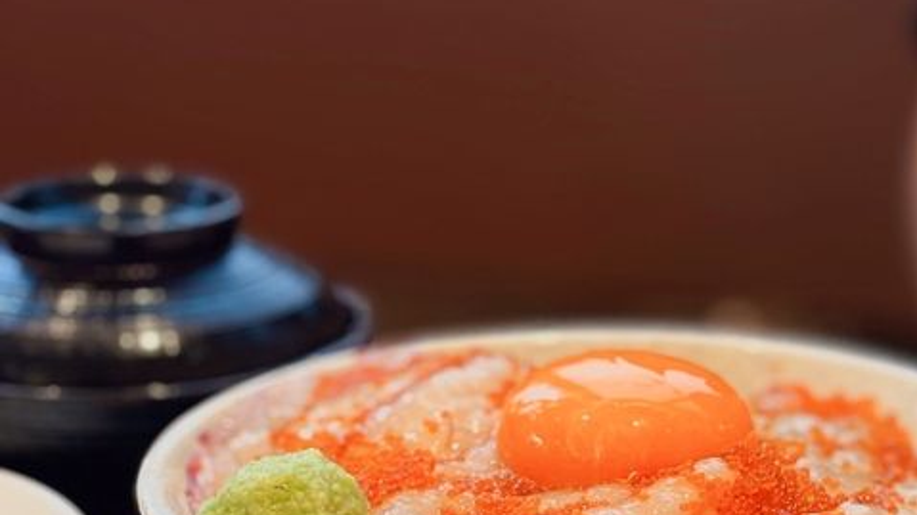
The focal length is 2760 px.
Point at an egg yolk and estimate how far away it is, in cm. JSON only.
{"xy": [617, 418], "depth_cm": 47.4}
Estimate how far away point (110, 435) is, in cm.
52.7
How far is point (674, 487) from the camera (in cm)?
46.0
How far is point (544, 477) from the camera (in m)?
0.48
